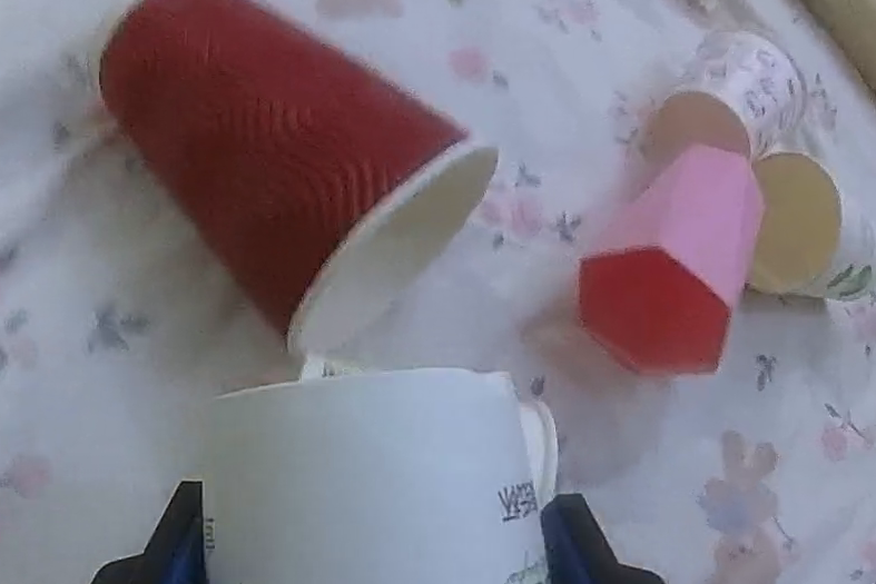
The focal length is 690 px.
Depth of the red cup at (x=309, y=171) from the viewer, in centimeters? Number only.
17.4
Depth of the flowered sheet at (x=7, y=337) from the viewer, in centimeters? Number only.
19.4
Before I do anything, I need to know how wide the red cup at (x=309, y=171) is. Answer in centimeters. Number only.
6.8
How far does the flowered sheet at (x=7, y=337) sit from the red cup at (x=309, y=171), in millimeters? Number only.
110
